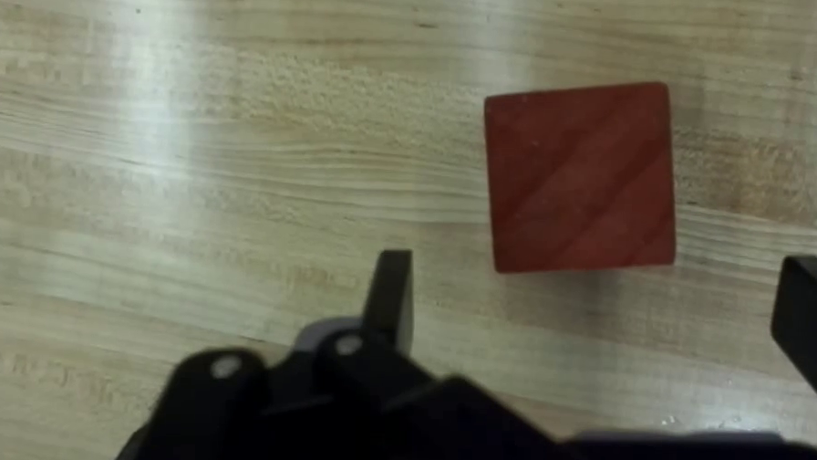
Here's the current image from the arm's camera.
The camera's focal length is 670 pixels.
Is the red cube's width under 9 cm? Yep.
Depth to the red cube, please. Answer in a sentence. The red cube has a depth from the camera of 17.4 cm.
